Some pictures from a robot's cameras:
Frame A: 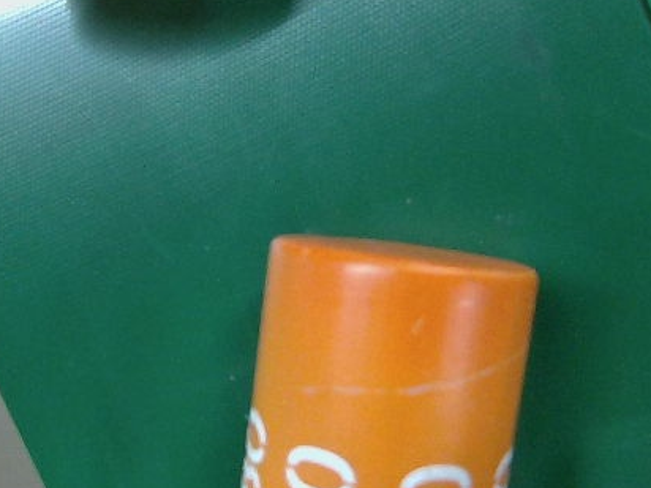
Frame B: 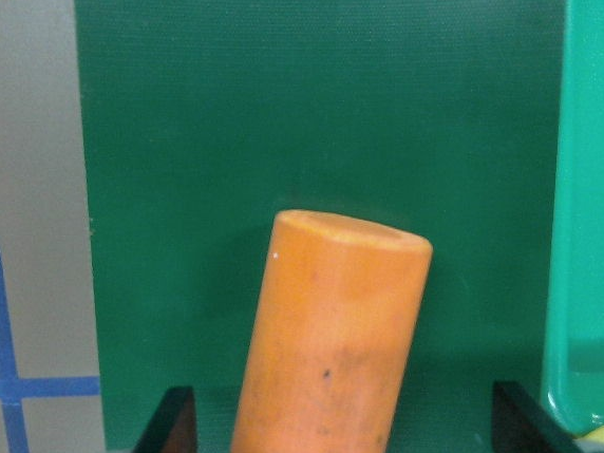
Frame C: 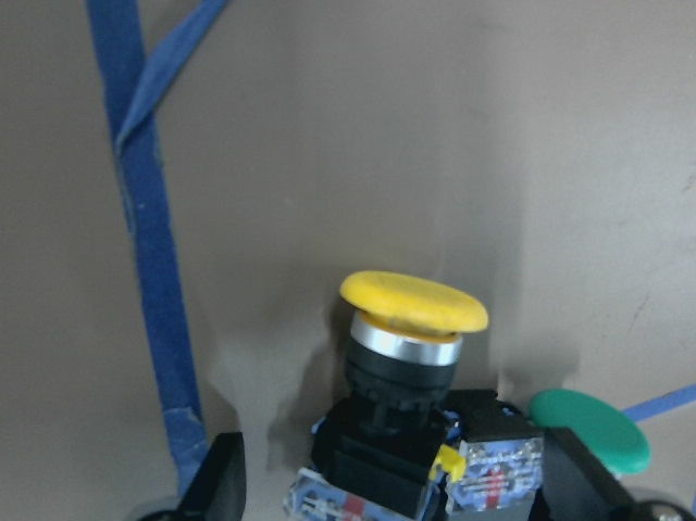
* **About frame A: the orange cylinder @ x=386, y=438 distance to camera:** 0.114m
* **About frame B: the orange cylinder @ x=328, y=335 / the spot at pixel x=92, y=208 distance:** 0.084m
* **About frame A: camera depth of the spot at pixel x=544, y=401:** 0.146m
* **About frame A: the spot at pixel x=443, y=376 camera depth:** 0.115m
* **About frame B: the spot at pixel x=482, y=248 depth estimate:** 0.159m
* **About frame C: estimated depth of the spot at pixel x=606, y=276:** 0.187m
